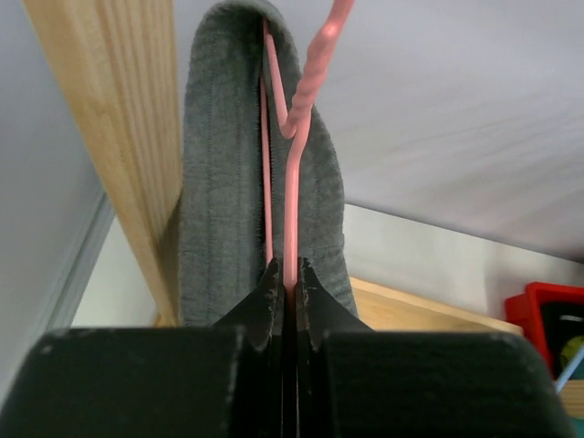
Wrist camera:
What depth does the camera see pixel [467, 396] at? I'd say 3.1 cm.
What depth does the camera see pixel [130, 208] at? I'd say 15.5 cm.
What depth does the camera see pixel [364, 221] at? I'd say 67.0 cm.
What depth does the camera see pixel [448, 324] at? I'd say 61.0 cm.
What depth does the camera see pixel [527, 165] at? I'd say 50.5 cm.
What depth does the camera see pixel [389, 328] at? I'd say 59.1 cm.
